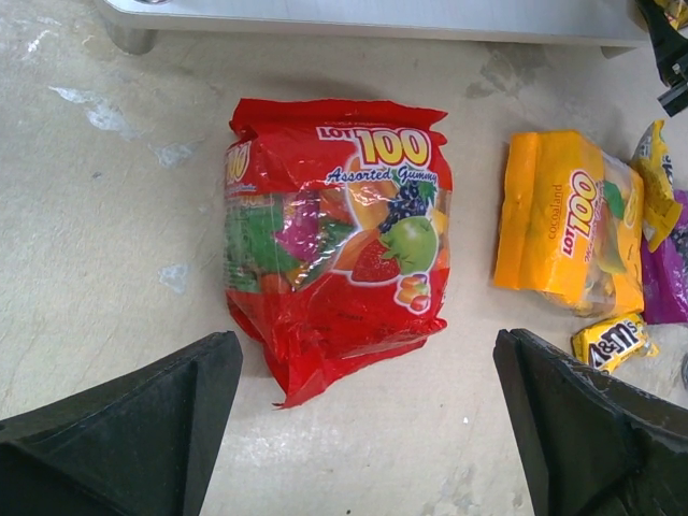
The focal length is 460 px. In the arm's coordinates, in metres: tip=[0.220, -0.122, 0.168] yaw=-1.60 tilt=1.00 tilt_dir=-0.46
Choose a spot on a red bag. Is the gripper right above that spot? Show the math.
Red bag: pixel (335, 242)
Going straight down, the gripper lands at: (265, 318)
Offset right in the picture ≈ 0.028 m
Offset up in the picture ≈ 0.039 m
Picture right, in the arm's axes = (cos(yaw), sin(yaw)) = (cos(-1.60), sin(-1.60)) = (-0.029, -1.000)
Picture up, in the arm's axes = (-sin(yaw), cos(yaw)) = (1.000, -0.029)
Move = offset right × picture right + offset up × picture up = 0.028 × (-0.029, -1.000) + 0.039 × (1.000, -0.029) = (0.038, -0.029) m
New position = tip + move = (0.220, -0.122) + (0.038, -0.029) = (0.258, -0.151) m
Distance to move = √(0.038² + (-0.029)²) = 0.048 m
Lined up (within 0.02 m)? 0.048 ≥ 0.02, so no
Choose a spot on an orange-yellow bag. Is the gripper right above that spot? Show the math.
Orange-yellow bag: pixel (567, 220)
Going straight down, the gripper lands at: (265, 318)
Offset right in the picture ≈ 0.224 m
Offset up in the picture ≈ 0.066 m
Picture right, in the arm's axes = (cos(yaw), sin(yaw)) = (cos(-1.60), sin(-1.60)) = (-0.029, -1.000)
Picture up, in the arm's axes = (-sin(yaw), cos(yaw)) = (1.000, -0.029)
Move = offset right × picture right + offset up × picture up = 0.224 × (-0.029, -1.000) + 0.066 × (1.000, -0.029) = (0.060, -0.226) m
New position = tip + move = (0.220, -0.122) + (0.060, -0.226) = (0.280, -0.348) m
Distance to move = √(0.060² + (-0.226)²) = 0.234 m
Lined up (within 0.02 m)? 0.234 ≥ 0.02, so no
